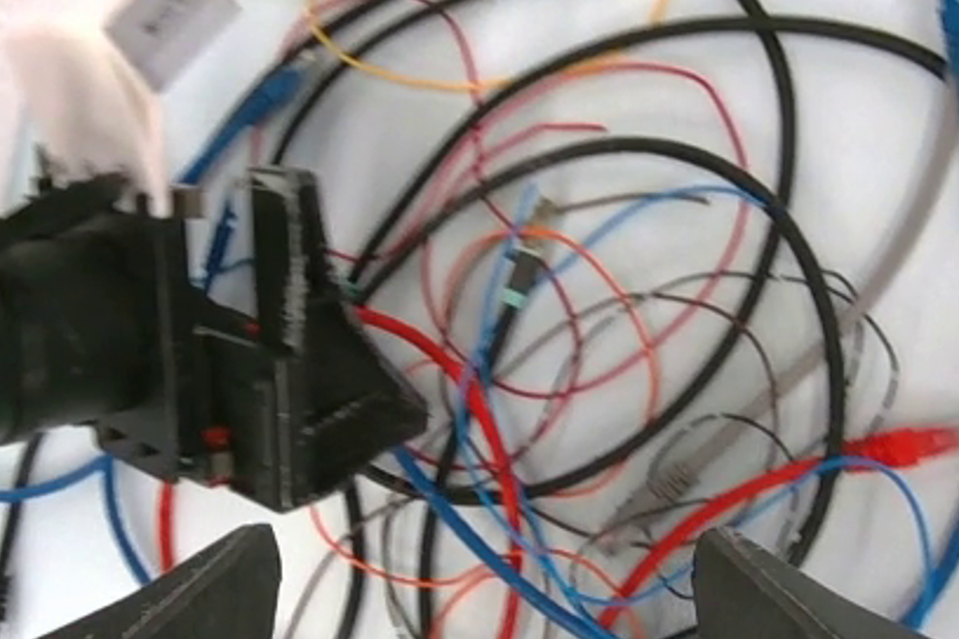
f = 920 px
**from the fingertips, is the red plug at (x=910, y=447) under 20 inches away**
Yes

